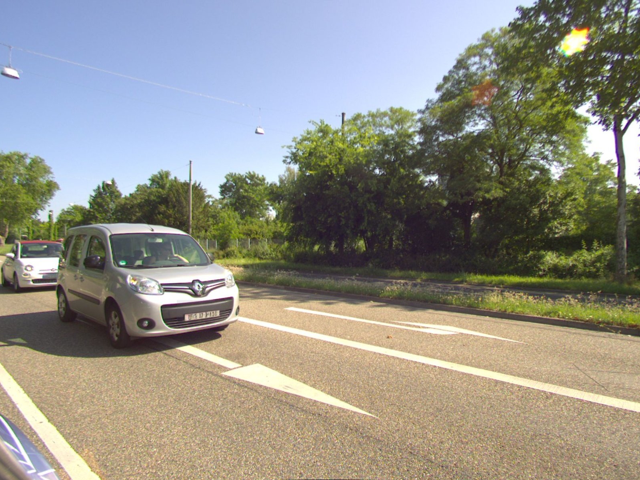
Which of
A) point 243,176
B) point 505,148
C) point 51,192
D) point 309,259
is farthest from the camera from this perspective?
point 51,192

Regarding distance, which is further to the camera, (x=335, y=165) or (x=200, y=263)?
(x=335, y=165)

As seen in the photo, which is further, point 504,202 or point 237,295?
point 504,202

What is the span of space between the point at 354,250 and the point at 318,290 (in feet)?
48.8

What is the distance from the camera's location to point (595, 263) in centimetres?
1754

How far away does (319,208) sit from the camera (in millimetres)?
22933

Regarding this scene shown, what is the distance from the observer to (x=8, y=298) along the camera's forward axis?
1071 centimetres

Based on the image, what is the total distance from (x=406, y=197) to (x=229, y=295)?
67.7ft

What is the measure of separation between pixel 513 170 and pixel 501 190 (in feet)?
14.3

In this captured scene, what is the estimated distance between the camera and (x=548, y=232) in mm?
18560

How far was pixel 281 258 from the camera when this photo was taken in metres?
34.3

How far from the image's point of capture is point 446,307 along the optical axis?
839 centimetres

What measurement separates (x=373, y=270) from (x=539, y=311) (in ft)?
42.8

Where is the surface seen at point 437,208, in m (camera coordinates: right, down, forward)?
(7.32, -1.91, 24.78)

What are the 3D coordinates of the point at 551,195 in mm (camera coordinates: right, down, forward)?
(10995, -2062, 18682)

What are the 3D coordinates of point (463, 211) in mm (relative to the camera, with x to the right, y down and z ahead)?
(9064, -1719, 24933)

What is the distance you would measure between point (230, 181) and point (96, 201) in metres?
27.5

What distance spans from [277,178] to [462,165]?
171ft

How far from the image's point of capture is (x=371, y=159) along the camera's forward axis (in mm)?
20822

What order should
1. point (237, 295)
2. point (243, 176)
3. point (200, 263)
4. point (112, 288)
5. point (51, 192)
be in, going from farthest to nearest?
point (51, 192) → point (243, 176) → point (200, 263) → point (237, 295) → point (112, 288)

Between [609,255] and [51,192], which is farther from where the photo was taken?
[51,192]

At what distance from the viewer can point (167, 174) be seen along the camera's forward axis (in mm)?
58301

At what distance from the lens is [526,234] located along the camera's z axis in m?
19.0
